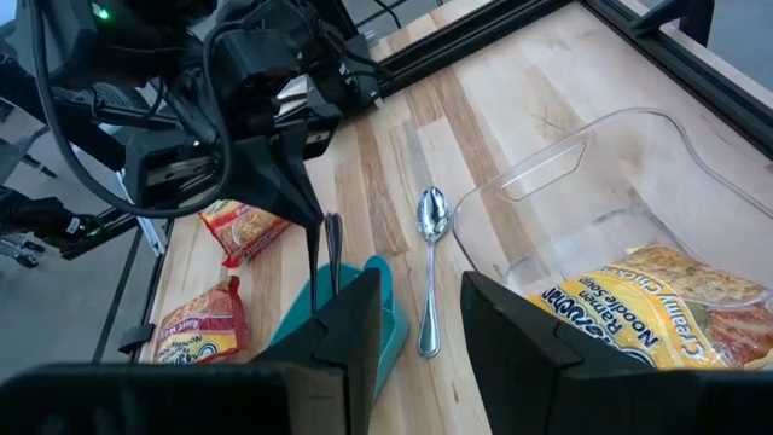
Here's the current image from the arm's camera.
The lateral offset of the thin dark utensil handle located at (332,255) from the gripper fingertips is 0.061 m left.
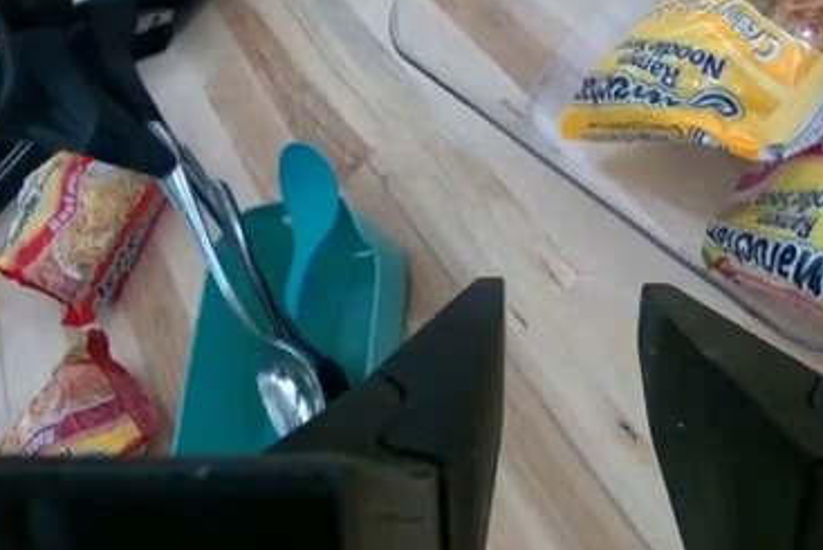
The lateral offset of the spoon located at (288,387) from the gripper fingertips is 0.128 m left.
